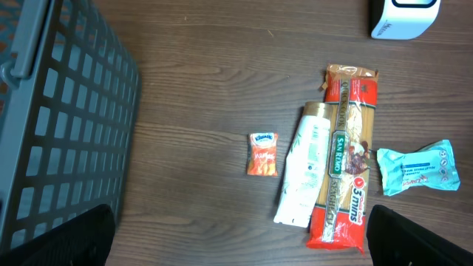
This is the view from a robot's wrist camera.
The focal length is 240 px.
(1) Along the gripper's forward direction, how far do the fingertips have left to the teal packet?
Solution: 26.5 cm
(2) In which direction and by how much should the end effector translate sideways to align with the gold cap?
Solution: right by 13.4 cm
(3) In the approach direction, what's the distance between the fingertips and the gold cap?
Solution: 30.5 cm
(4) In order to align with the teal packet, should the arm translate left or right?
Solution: right
